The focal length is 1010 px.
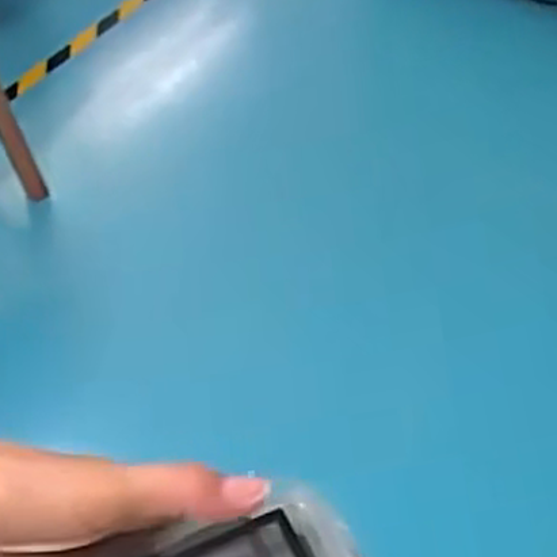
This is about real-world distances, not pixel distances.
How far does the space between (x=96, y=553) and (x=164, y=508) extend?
50mm

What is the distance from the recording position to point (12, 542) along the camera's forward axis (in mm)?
355

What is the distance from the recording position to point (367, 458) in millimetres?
2206

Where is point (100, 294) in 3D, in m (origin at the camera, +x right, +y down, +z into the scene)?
(-0.351, 0.030, 2.003)

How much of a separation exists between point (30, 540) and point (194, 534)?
6.2cm

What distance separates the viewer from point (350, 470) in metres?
2.18

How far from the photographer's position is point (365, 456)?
2.21 metres

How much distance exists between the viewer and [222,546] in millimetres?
381

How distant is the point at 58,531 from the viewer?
0.35 m

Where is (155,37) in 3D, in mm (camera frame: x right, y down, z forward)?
(-268, -524, 2155)

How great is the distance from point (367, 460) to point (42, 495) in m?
1.89

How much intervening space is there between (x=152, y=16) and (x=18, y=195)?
1.753 ft

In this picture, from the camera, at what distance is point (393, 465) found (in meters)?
2.19

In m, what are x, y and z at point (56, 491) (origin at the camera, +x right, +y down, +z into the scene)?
(-0.075, 0.071, 0.351)

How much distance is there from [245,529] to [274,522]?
0.43 inches

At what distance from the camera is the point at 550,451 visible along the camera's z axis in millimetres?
2236

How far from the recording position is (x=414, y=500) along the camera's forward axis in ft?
7.18
